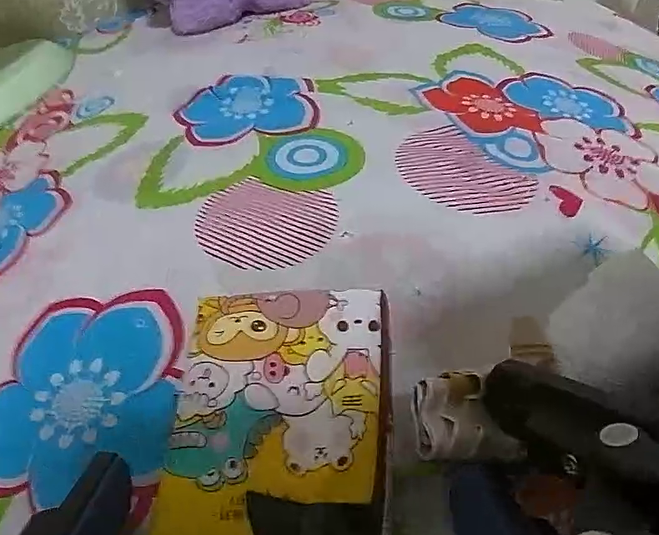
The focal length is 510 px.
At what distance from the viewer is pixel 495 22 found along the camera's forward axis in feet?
1.155

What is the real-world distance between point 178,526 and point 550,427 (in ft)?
0.263

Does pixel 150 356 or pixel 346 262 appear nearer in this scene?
pixel 150 356

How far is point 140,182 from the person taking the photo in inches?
8.66

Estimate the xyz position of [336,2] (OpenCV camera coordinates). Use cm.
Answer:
(1.0, -22.5, 39.4)

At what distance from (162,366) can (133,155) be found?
0.133 m

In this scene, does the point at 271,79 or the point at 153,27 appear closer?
the point at 271,79

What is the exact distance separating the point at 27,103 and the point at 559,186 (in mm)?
339

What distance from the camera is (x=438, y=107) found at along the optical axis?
0.251 meters

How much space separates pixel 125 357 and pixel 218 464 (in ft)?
0.213

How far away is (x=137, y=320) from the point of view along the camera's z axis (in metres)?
0.163

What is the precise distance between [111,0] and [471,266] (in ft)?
1.505

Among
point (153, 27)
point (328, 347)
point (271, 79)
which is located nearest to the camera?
point (328, 347)

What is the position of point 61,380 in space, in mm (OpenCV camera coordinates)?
(-86, 35, 147)

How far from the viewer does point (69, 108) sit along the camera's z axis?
0.964 ft

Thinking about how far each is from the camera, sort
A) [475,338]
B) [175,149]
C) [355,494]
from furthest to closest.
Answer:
1. [175,149]
2. [475,338]
3. [355,494]

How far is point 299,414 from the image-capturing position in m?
0.109

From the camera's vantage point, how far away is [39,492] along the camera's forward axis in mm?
119

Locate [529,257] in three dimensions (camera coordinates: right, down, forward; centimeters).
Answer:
(7.1, -0.5, 17.3)

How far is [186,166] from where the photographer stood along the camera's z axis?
0.226 meters

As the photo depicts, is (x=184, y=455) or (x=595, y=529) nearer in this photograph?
(x=595, y=529)

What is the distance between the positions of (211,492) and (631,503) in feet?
0.271

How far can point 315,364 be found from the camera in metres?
0.117
